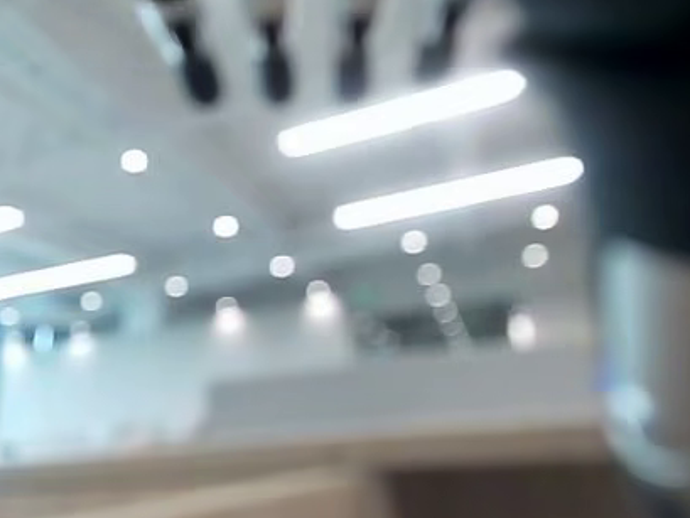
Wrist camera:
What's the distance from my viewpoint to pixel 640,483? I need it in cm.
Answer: 12.8 cm
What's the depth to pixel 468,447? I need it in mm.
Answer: 289 mm
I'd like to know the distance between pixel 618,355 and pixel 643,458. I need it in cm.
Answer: 2.8 cm
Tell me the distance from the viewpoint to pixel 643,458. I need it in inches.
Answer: 4.9 in
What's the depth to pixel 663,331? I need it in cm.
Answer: 10.4 cm
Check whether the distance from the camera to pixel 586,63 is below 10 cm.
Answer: Yes
